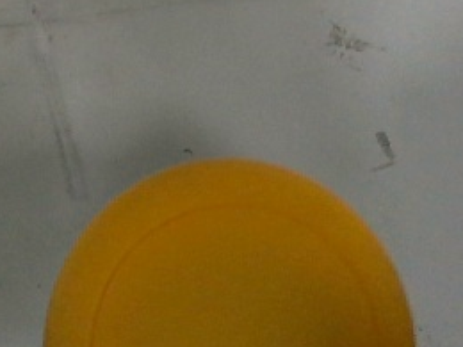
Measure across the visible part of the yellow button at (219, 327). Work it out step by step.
Actual size ≈ 3.8 cm
Edges: (47, 327), (412, 327)
Apparent size = 412 - 47 = 365 px
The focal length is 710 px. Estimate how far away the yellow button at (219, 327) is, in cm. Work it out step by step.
Depth = focal length · actual size / apparent size = 710 · 3.8 / 365 = 7.4 cm
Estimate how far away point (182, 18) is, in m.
0.160
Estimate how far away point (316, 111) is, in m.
0.156
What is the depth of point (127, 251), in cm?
7.4
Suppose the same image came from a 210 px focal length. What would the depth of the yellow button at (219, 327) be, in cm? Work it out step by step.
Depth = focal length · actual size / apparent size = 210 · 3.8 / 365 = 2.2 cm
